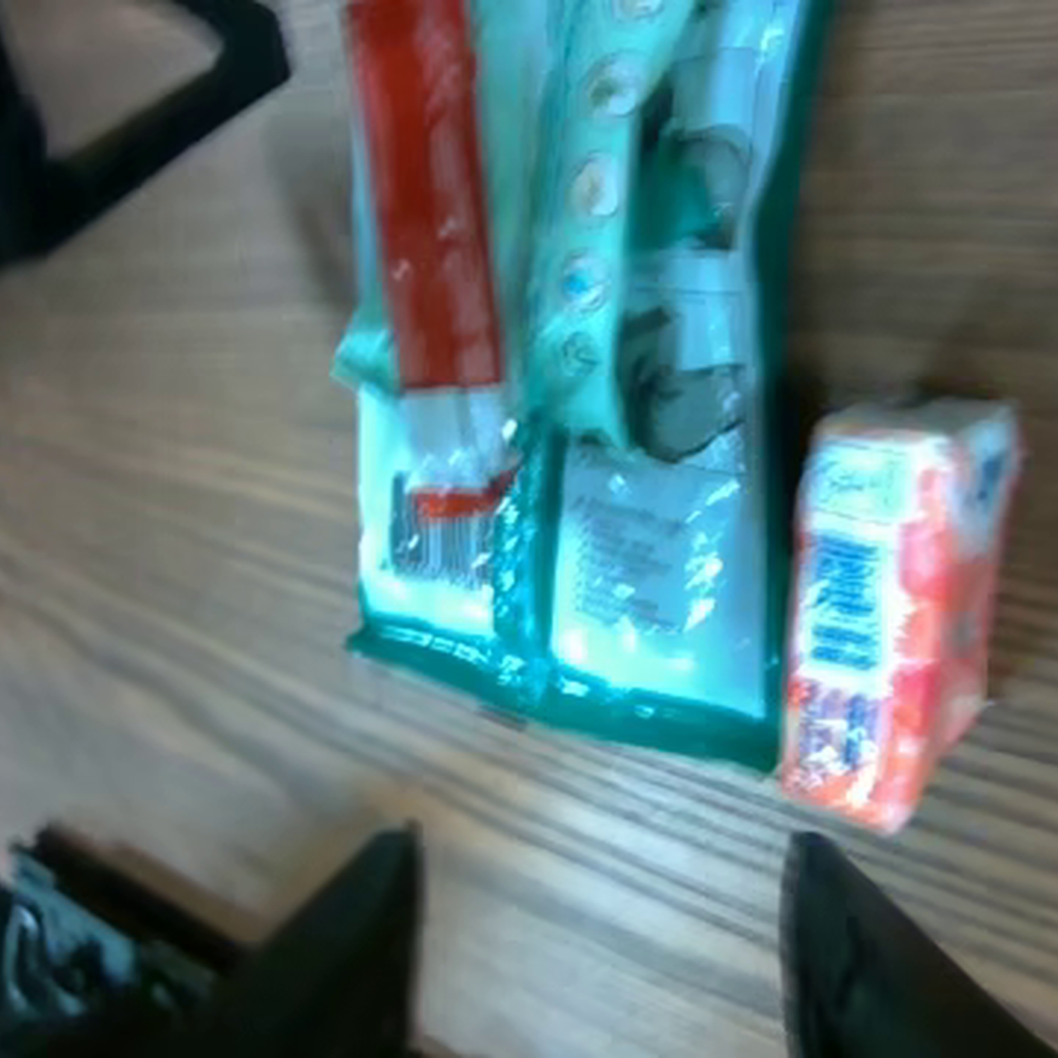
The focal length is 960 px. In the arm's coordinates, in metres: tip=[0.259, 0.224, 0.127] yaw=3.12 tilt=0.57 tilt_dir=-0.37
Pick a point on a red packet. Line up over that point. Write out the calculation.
Red packet: at (909, 480)
Where the gripper would land: (859, 629)
Offset right in the image ≈ 0.006 m
Offset up in the image ≈ 0.027 m
Image right, in the arm's axes = (cos(yaw), sin(yaw)) = (cos(3.12), sin(3.12)) = (-1.000, 0.022)
Image up, in the arm's axes = (-sin(yaw), cos(yaw)) = (-0.022, -1.000)
Move = offset right * image right + offset up * image up = 0.006 * (-1.000, 0.022) + 0.027 * (-0.022, -1.000) = (-0.007, -0.027) m
Goal = tip + move = (0.259, 0.224) + (-0.007, -0.027) = (0.252, 0.197) m
Distance to move = sqrt((-0.007)^2 + (-0.027)^2) = 0.028 m
Lined up already (within 0.02 m)? 0.028 >= 0.02, so no
